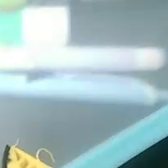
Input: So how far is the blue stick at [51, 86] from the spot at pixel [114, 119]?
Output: 3.7 cm
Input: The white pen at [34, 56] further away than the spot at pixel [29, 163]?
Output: yes
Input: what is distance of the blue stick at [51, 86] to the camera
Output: 20.0 cm
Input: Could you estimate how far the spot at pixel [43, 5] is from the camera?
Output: 21.4 cm
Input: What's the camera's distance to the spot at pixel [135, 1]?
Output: 21.8 cm
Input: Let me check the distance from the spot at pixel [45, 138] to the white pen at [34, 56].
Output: 4.6 cm
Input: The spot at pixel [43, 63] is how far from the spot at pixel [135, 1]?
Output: 6.2 cm
